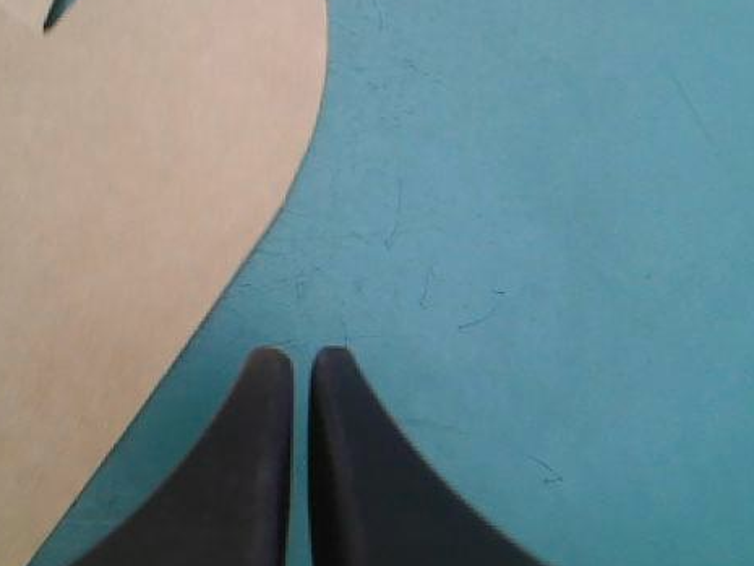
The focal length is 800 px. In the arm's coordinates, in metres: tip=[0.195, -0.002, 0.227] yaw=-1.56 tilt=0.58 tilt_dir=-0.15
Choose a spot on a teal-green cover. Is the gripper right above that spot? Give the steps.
Teal-green cover: pixel (550, 88)
Where the gripper would land: (242, 382)
Gap right in the image ≈ 0.112 m
Gap up in the image ≈ 0.110 m
Image right, in the arm's axes = (cos(yaw), sin(yaw)) = (cos(-1.56), sin(-1.56)) = (0.011, -1.000)
Image up, in the arm's axes = (-sin(yaw), cos(yaw)) = (1.000, 0.011)
Move = gap right * image right + gap up * image up = 0.112 * (0.011, -1.000) + 0.110 * (1.000, 0.011) = (0.111, -0.111) m
Target = tip + move = (0.195, -0.002) + (0.111, -0.111) = (0.306, -0.113) m
Distance to move = sqrt(0.111^2 + (-0.111)^2) = 0.157 m
Lined up (within 0.02 m)? 0.157 >= 0.02, so no
